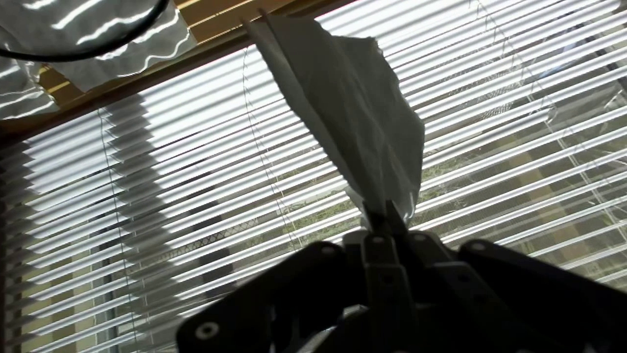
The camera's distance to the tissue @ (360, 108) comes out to 155 mm.
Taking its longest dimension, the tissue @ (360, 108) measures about 99 mm.
